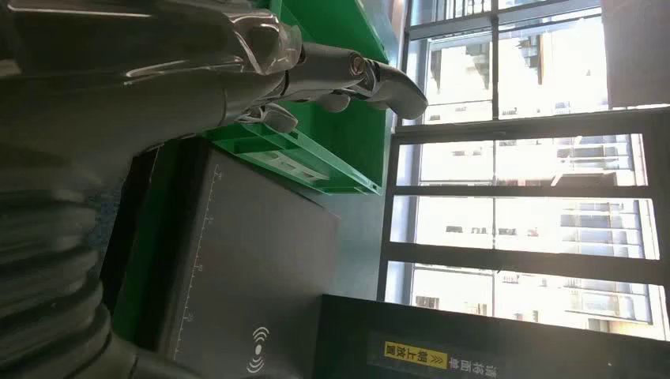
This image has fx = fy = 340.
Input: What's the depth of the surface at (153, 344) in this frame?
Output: 29.8 centimetres or so.
